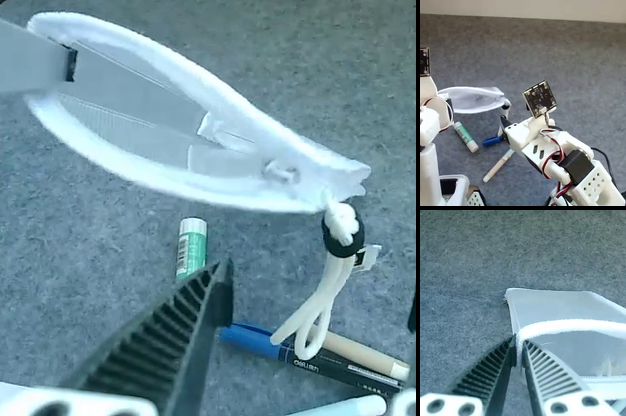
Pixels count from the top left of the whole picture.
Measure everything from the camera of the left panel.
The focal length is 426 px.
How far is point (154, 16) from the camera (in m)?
0.463
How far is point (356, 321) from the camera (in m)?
0.264
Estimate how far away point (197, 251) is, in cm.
29.6
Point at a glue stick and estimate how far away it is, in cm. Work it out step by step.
Position in the image: (190, 247)
Endpoints: (177, 247), (205, 249)
Span in pixels = sqrt((205 - 177)^2 + (249 - 247)^2) = 28 px
True span ≈ 2.0 cm
Depth = focal length * true span / span in pixels = 426 * 2.0 / 28 = 30.4 cm
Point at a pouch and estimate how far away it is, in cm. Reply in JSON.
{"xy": [171, 142], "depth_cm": 15.4}
